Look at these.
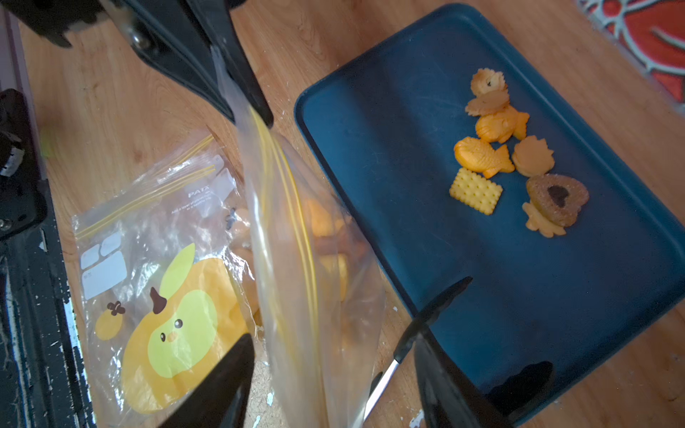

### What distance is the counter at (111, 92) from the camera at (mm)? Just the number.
331

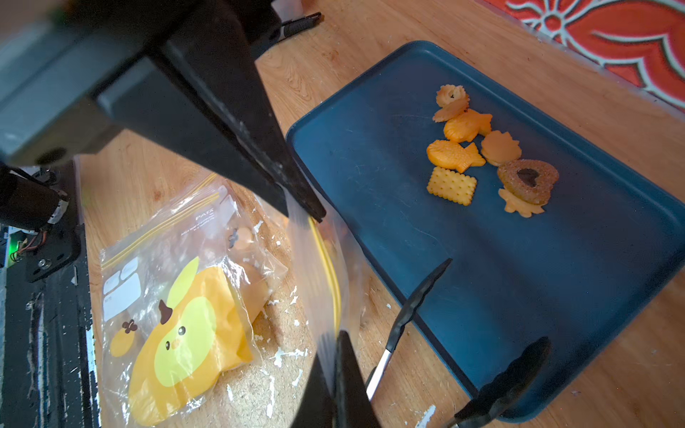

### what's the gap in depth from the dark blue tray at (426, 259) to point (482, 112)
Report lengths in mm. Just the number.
57

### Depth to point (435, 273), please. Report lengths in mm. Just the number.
228

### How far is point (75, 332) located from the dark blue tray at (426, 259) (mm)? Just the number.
435

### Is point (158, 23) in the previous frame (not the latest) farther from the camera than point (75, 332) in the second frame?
No.

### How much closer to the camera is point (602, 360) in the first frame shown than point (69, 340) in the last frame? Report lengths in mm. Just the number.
81

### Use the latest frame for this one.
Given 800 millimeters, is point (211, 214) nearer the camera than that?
Yes.

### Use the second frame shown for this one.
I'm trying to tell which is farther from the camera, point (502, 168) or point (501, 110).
point (501, 110)

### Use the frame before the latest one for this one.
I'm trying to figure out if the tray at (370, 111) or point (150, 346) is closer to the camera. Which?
point (150, 346)

